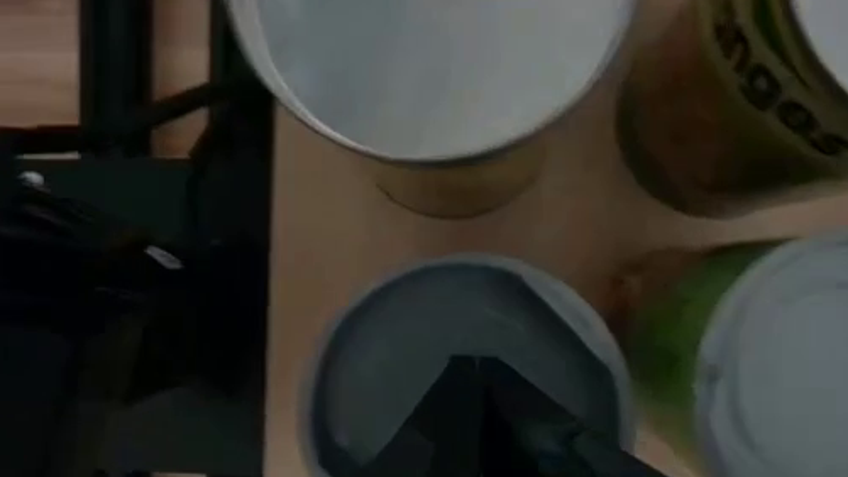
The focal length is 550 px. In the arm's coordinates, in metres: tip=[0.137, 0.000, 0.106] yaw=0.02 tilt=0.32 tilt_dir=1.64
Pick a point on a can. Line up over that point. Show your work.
Can: pixel (799, 82)
Spot straight below the gripper: (467, 339)
Error right in the picture ≈ 0.052 m
Error up in the picture ≈ 0.055 m
Picture right, in the arm's axes = (cos(yaw), sin(yaw)) = (cos(0.02), sin(0.02)) = (1.000, 0.020)
Picture up, in the arm's axes = (-sin(yaw), cos(yaw)) = (-0.020, 1.000)
Move = error right · picture right + error up · picture up = 0.052 · (1.000, 0.020) + 0.055 · (-0.020, 1.000) = (0.051, 0.056) m
New position = tip + move = (0.137, 0.000) + (0.051, 0.056) = (0.188, 0.056) m
Length of the move = √(0.051² + 0.056²) = 0.076 m
Lined up to begin with (within 0.02 m)? 0.076 ≥ 0.02, so no
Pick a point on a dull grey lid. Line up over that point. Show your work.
Dull grey lid: pixel (833, 384)
Spot straight below the gripper: (467, 339)
Error right in the picture ≈ 0.067 m
Error up in the picture ≈ 0.001 m
Picture right, in the arm's axes = (cos(yaw), sin(yaw)) = (cos(0.02), sin(0.02)) = (1.000, 0.020)
Picture up, in the arm's axes = (-sin(yaw), cos(yaw)) = (-0.020, 1.000)
Move = error right · picture right + error up · picture up = 0.067 · (1.000, 0.020) + 0.001 · (-0.020, 1.000) = (0.067, 0.002) m
New position = tip + move = (0.137, 0.000) + (0.067, 0.002) = (0.204, 0.002) m
Length of the move = √(0.067² + 0.002²) = 0.067 m
Lined up to begin with (within 0.02 m)? 0.067 ≥ 0.02, so no
